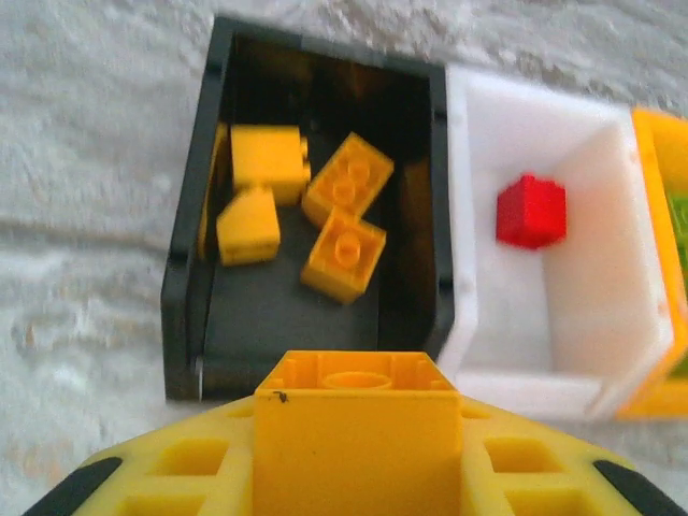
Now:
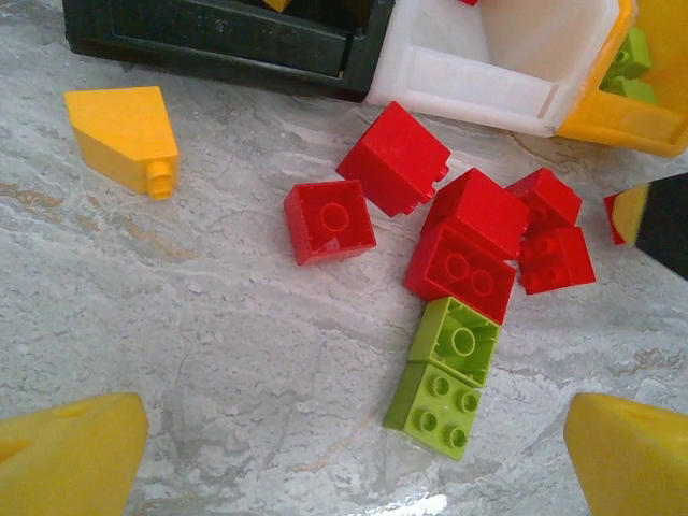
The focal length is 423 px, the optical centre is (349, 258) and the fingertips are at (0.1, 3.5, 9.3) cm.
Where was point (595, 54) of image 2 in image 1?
[650, 366]
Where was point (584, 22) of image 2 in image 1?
[639, 334]
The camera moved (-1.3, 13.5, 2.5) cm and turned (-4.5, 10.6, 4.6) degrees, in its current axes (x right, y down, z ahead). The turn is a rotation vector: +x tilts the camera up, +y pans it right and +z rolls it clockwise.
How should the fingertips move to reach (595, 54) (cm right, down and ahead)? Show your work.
Match in image 1: (650, 366)
Lens distortion: small
With the camera's turn undone = (650, 366) rotated by (4.5, -10.6, -4.6) degrees = (547, 303)
Disparity in y = 303 - 54 = 249 px
Pixels from centre = 303 - 258 = 45 px
Depth = (focal length · move down - pixels from centre · move ahead) / disparity = (423 · 13.5 - 45 · 2.5) / 249 = (5710.5 - 112.5) / 249 = 5598 / 249 = 22.5 cm
Right of the camera ≈ 13.3 cm
Down from the camera ≈ -11.0 cm
Offset = (right, down, depth) - fingertips = (13.3, -11.0, 22.5) - (0.1, 3.5, 9.3) = (13.2, -14.5, 13.2) cm
Is that point where the fingertips would close? no
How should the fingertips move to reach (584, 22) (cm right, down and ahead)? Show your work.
Match in image 1: (639, 334)
Lens distortion: small
With the camera's turn undone = (639, 334) rotated by (4.5, -10.6, -4.6) degrees = (537, 276)
Disparity in y = 276 - 22 = 254 px
Pixels from centre = 276 - 258 = 18 px
Depth = (focal length · move down - pixels from centre · move ahead) / disparity = (423 · 13.5 - 18 · 2.5) / 254 = (5710.5 - 45) / 254 = 5665.5 / 254 = 22.3 cm
Right of the camera ≈ 12.6 cm
Down from the camera ≈ -12.7 cm
Offset = (right, down, depth) - fingertips = (12.6, -12.7, 22.3) - (0.1, 3.5, 9.3) = (12.5, -16.2, 13.0) cm
Is that point where the fingertips would close? no
